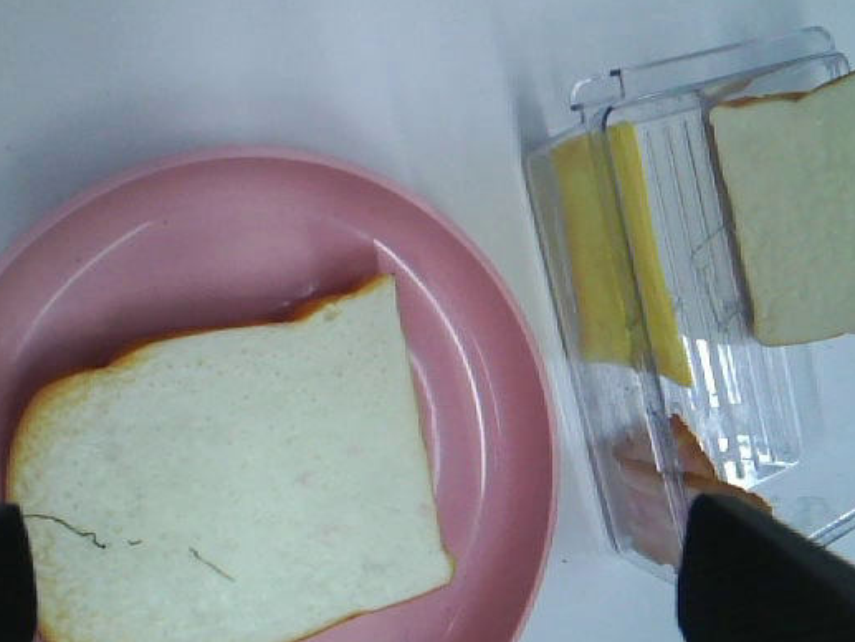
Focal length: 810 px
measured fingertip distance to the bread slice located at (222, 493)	13 centimeters
